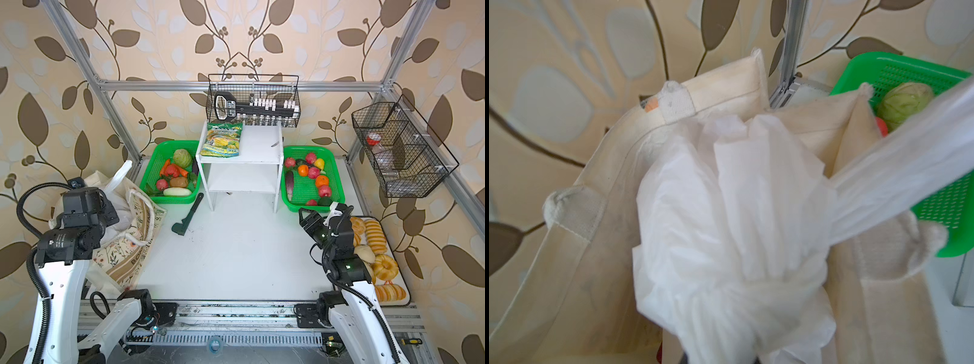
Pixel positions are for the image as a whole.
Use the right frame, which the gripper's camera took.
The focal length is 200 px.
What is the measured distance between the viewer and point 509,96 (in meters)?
0.144

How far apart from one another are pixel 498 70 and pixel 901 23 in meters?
0.614

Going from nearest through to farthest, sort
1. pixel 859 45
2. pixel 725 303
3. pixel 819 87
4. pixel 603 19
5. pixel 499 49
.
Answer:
pixel 725 303, pixel 499 49, pixel 603 19, pixel 859 45, pixel 819 87

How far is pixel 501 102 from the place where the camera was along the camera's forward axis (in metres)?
0.142

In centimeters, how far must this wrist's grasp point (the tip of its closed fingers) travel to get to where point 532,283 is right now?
14.0

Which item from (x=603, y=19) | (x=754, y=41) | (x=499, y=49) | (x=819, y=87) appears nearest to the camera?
(x=499, y=49)

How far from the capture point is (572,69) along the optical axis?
0.170 m

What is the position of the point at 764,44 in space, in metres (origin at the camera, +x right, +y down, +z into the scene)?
(0.071, -0.281, 0.450)

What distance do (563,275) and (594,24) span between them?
0.655 ft

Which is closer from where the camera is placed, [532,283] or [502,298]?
[532,283]

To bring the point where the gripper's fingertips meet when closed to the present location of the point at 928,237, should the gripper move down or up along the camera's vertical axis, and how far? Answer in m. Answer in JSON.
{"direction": "up", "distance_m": 0.028}

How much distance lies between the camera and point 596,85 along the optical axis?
0.630 ft

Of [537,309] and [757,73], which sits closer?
[537,309]

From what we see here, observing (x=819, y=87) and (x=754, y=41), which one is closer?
(x=754, y=41)

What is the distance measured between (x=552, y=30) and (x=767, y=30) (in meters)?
0.407

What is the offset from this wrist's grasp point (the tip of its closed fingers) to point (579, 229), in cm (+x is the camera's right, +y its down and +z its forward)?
(-12.4, -1.3, 7.2)

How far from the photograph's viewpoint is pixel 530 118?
0.160 metres

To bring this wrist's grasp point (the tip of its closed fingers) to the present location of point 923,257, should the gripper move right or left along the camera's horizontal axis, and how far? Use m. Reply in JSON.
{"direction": "right", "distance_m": 0.093}

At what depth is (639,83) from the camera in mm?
229

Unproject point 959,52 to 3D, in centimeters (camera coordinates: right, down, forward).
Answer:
(42.8, -22.7, 40.6)

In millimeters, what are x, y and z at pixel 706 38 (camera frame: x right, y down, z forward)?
(-36, -193, 291)

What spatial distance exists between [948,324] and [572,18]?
59.4 centimetres

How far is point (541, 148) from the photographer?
0.177 m

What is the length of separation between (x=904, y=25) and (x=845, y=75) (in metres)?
0.127

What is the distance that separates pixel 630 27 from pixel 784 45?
0.461 meters

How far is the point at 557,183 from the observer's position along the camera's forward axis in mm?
201

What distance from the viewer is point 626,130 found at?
0.206 m
